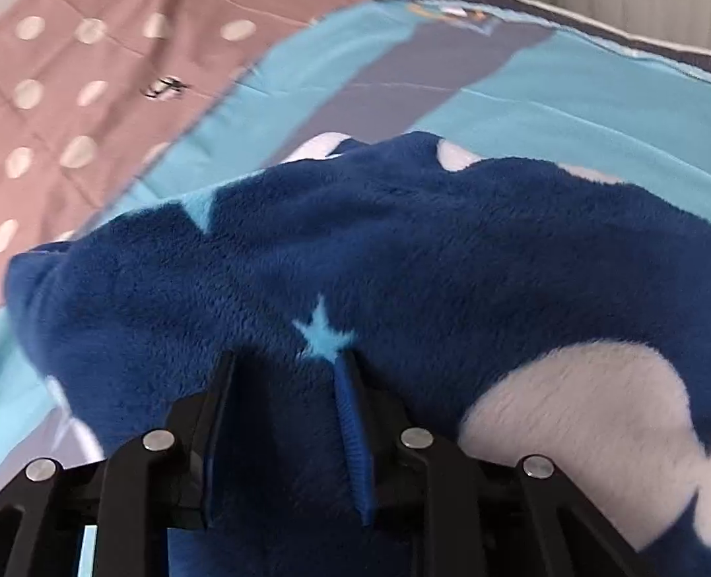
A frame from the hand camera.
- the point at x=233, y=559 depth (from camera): 81 mm
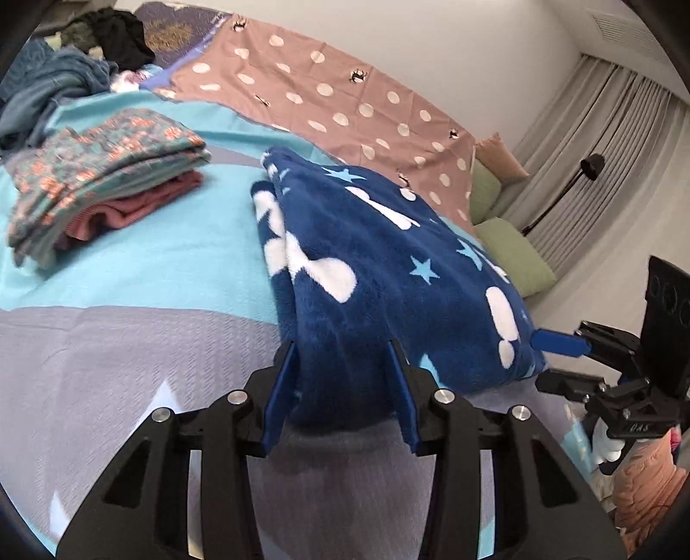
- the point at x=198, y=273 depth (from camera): 162 mm
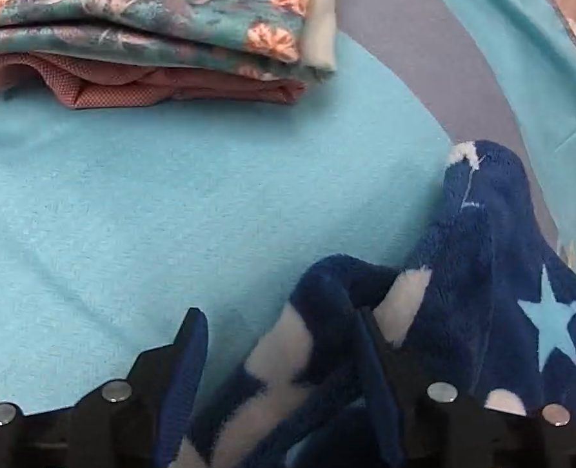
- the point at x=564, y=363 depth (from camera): 154 mm
